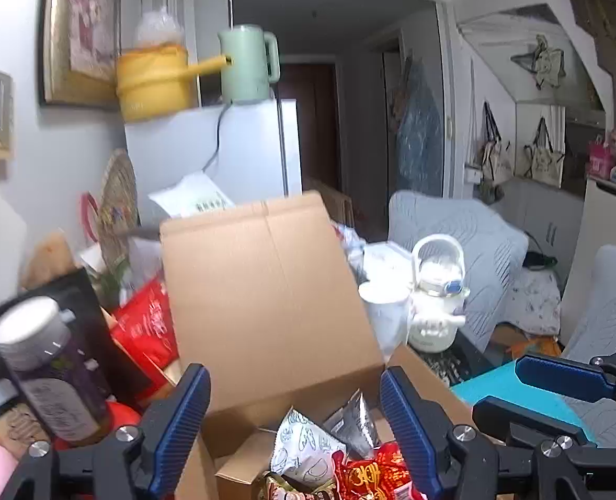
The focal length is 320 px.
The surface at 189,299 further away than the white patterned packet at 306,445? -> yes
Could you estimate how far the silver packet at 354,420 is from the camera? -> 32.9cm
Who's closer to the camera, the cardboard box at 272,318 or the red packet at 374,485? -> the red packet
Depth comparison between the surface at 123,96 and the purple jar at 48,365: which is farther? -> the surface at 123,96
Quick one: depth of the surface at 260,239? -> 40.8cm
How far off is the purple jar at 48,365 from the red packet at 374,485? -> 29.3cm
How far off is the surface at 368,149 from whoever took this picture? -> 324.0cm
